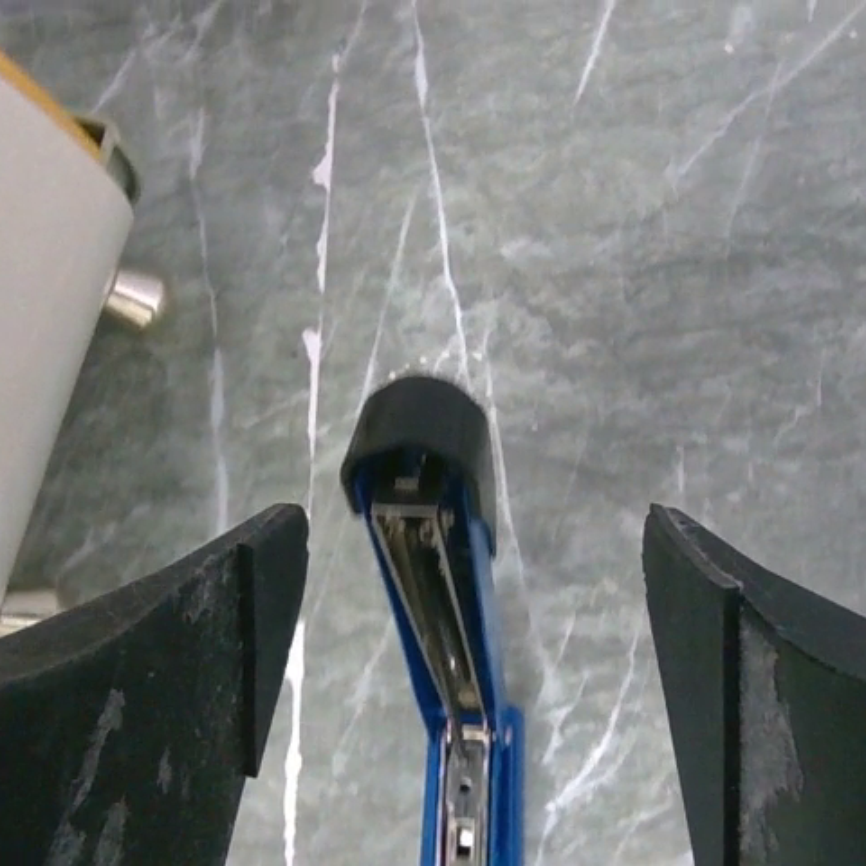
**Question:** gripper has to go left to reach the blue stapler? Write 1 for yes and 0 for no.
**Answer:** 1

